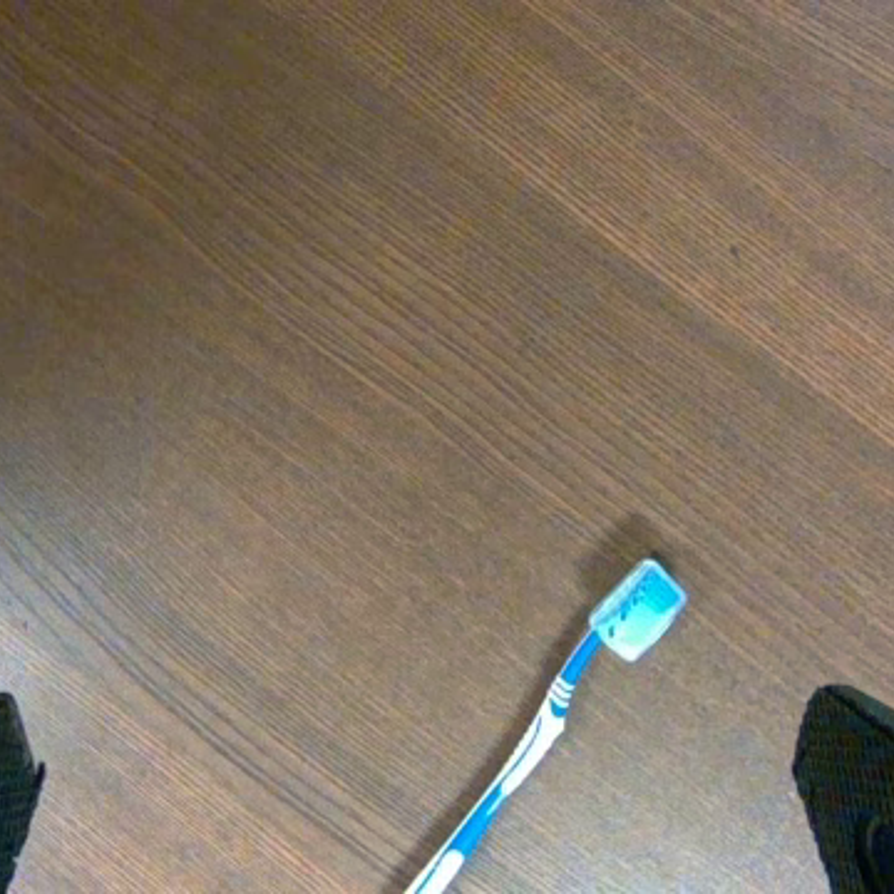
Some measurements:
What is the Euclidean distance from the gripper fingertips to the toothbrush seen at (629, 622)?
A. 49.9 cm
B. 11.6 cm
C. 103.7 cm
D. 24.0 cm
=> D.
